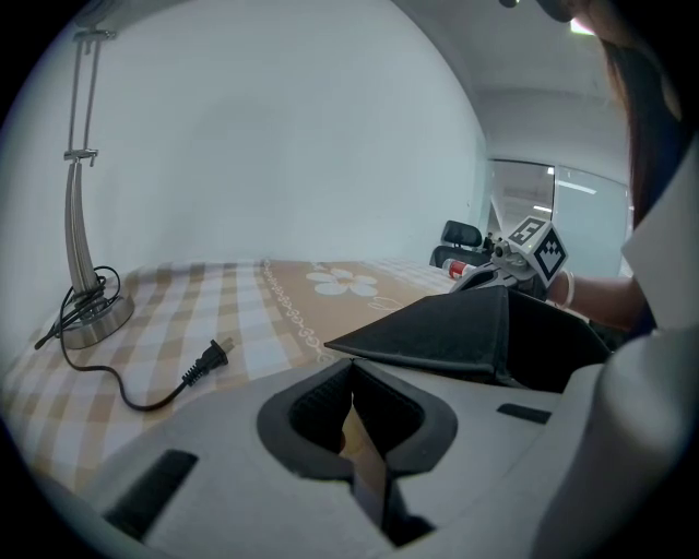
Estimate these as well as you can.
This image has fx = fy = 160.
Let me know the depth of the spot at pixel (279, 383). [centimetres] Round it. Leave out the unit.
7

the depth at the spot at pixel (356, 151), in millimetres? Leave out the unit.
481

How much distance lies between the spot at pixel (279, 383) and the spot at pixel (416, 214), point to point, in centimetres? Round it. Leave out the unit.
93

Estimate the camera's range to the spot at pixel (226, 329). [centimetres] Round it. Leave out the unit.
18

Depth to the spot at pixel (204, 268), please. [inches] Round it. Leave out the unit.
11

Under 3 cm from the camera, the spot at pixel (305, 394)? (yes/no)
no

